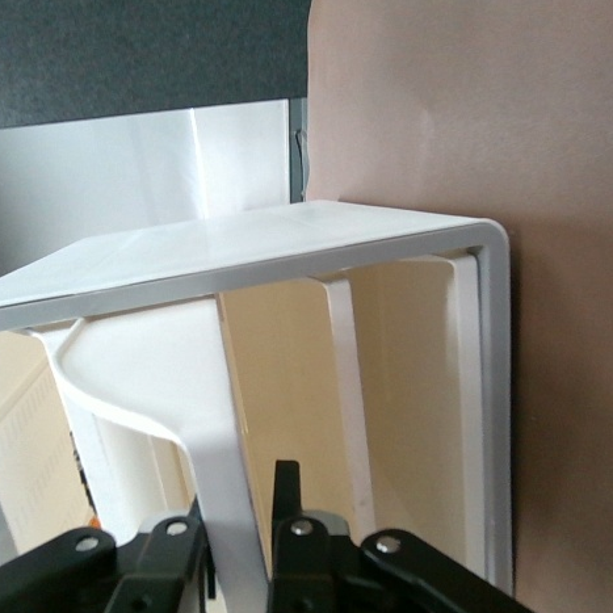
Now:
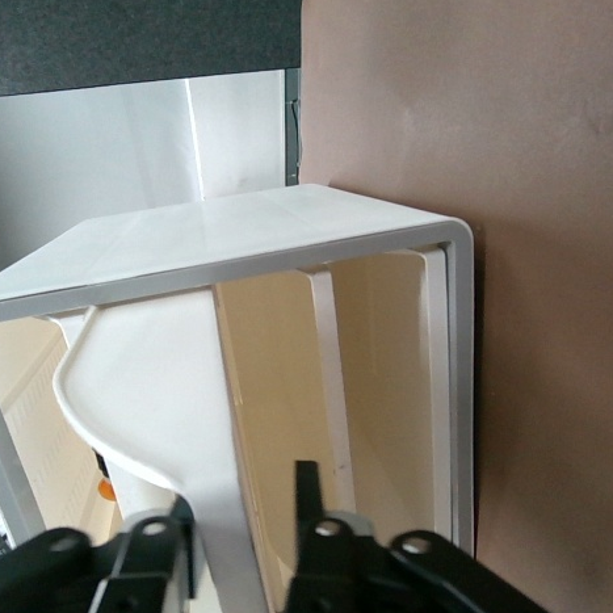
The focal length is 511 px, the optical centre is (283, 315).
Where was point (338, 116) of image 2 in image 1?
[347, 128]
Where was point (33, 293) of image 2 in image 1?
[13, 303]
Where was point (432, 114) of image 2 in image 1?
[455, 113]
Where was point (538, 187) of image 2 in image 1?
[588, 177]
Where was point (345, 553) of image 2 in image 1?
on the gripper
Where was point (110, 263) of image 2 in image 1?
[104, 273]
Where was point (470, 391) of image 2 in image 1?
[505, 415]
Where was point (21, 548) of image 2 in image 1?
on the gripper
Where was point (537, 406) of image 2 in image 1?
[590, 431]
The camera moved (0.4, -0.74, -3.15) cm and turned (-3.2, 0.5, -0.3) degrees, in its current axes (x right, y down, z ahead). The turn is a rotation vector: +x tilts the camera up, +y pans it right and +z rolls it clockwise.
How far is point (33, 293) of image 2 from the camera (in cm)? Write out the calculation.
Match in image 1: (13, 303)
Lens distortion: small
With the camera's turn undone = (13, 303) rotated by (3.2, -0.5, 0.3) degrees = (7, 273)
Disparity in x = 7 - 33 = -26 px
Pixels from centre = 7 - 283 = -276 px
Depth = (focal length * move right - pixels from centre * move ahead) / disparity = (511 * 0.4 - (-276) * (-3.15)) / (-26) = (204.4 - 869.4) / (-26) = -665 / (-26) = 25.6 cm
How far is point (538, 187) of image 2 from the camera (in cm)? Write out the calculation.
Match in image 1: (588, 177)
Lens distortion: small
With the camera's turn undone = (588, 177) rotated by (3.2, -0.5, 0.3) degrees = (588, 148)
Disparity in x = 588 - 538 = 50 px
Pixels from centre = 588 - 283 = 305 px
Depth = (focal length * move right - pixels from centre * move ahead) / disparity = (511 * 0.4 - 305 * (-3.15)) / 50 = (204.4 - (-960.75)) / 50 = 1165.15 / 50 = 23.3 cm
